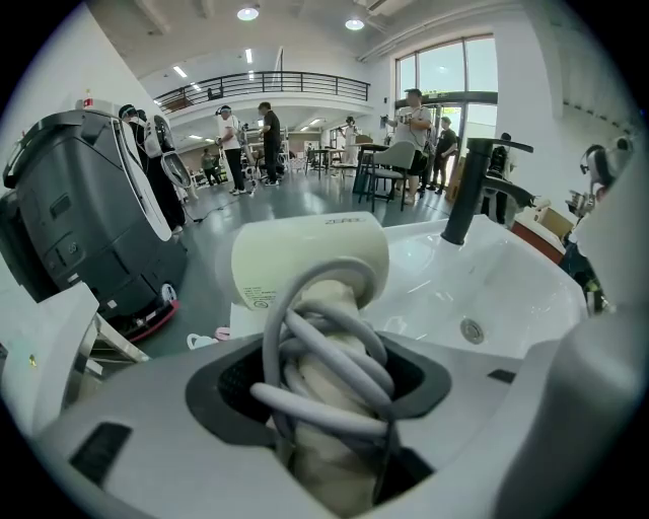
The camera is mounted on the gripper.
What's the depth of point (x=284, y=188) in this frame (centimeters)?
271.1 cm.

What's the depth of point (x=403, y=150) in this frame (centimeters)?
124.1 cm.

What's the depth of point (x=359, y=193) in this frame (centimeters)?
223.0 cm.

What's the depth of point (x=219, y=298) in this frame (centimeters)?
67.3 cm.

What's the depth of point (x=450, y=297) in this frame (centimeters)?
14.7 cm.

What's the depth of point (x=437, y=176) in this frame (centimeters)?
272.3 cm.

